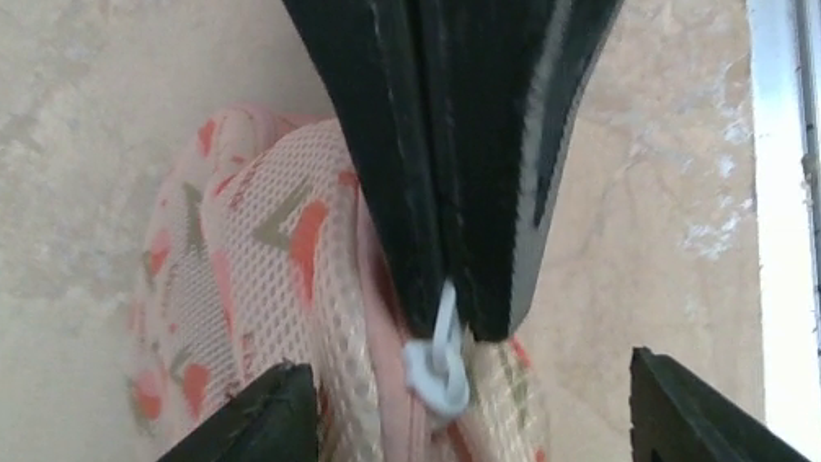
### In a straight line, how far is the bag near x=265, y=273 from the fingertips?
It measures 1.8 inches.

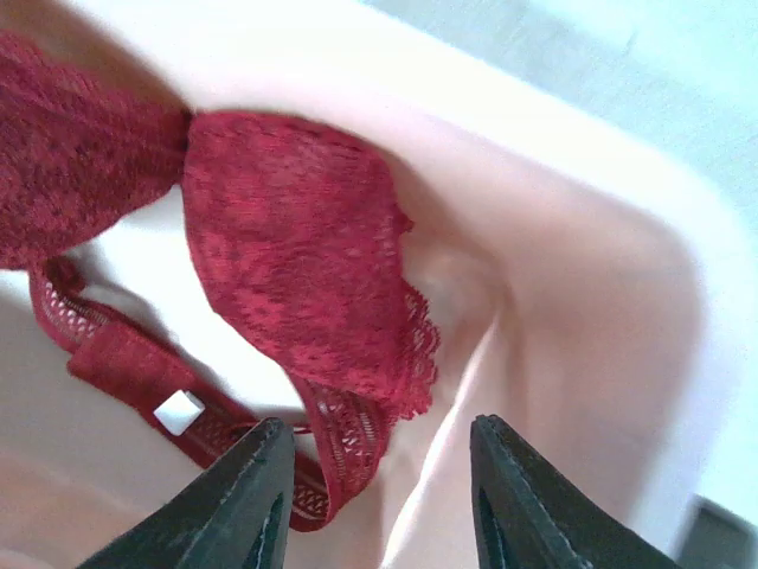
### In a straight line, how far is the bra from the fingertips?
It measures 2.5 inches.

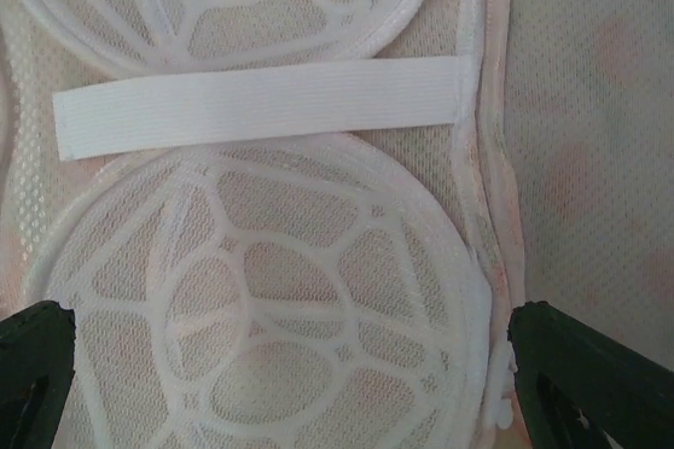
### In a straight line, how far is the white strap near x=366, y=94 from the fingertips?
It measures 4.1 inches.

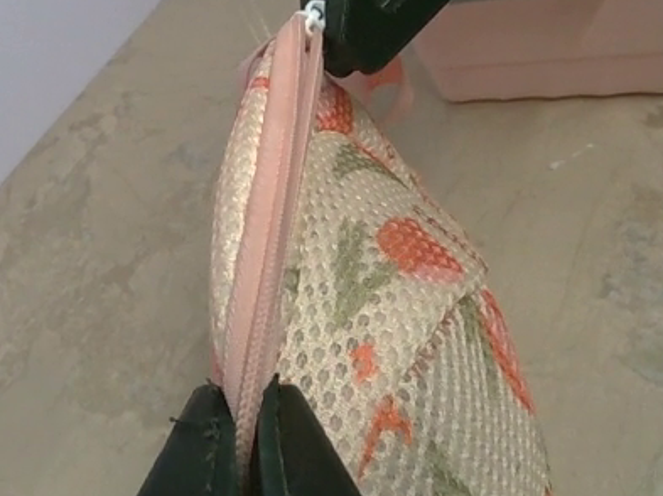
### In a straight line, how far is the bag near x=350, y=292 from the fingertips?
It measures 1.1 inches.

